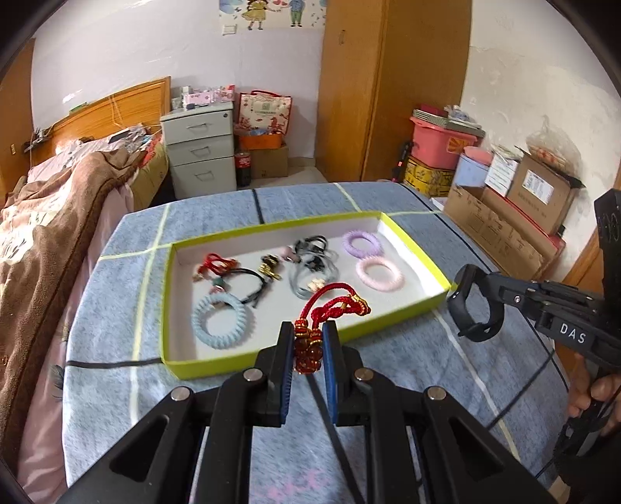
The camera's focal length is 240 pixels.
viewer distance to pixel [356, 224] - 0.32 m
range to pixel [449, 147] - 0.84 m
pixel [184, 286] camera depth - 0.24 m
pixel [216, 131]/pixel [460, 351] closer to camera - pixel [460, 351]
